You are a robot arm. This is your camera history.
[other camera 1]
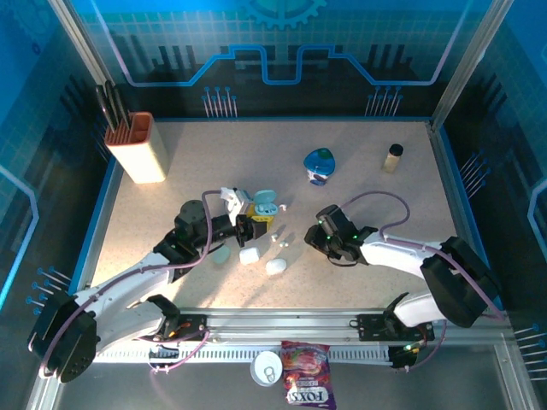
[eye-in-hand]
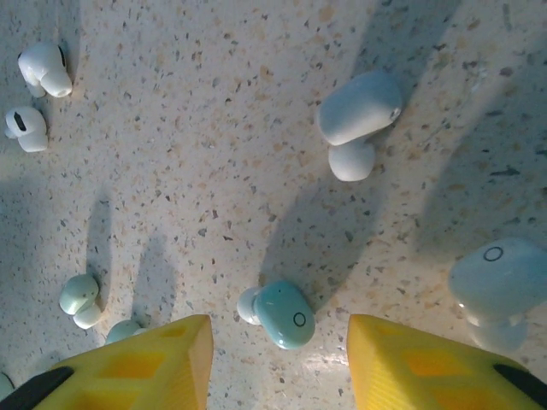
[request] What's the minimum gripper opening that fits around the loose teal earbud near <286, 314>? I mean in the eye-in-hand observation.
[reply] 1.7cm
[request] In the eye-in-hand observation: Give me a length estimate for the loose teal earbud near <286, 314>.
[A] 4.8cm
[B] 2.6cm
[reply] B
